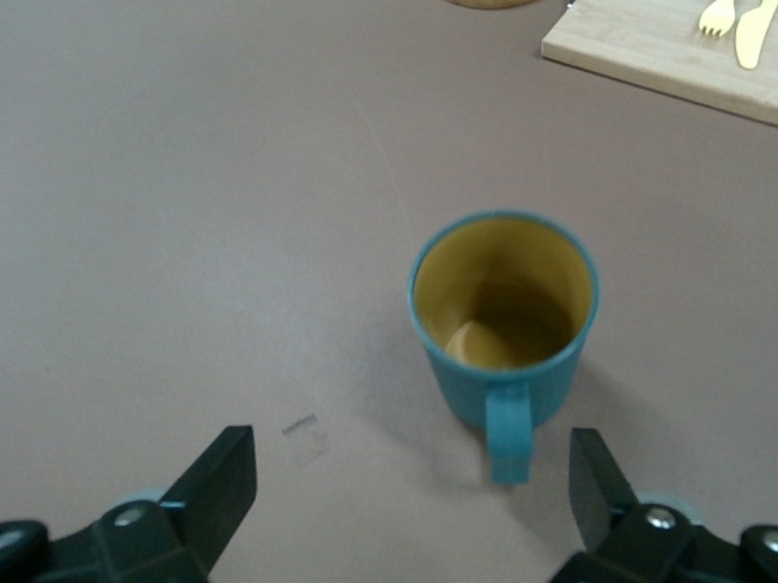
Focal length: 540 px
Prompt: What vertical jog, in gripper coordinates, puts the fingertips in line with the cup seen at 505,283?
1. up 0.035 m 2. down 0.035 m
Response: 1. up 0.035 m

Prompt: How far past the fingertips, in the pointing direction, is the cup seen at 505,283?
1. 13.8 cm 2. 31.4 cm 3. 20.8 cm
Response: 1. 13.8 cm

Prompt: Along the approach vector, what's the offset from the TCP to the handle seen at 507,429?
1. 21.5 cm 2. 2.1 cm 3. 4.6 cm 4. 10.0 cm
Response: 3. 4.6 cm

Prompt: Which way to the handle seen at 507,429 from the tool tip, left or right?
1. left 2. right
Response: 2. right

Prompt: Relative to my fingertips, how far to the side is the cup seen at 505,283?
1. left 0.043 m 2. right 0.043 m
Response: 2. right 0.043 m

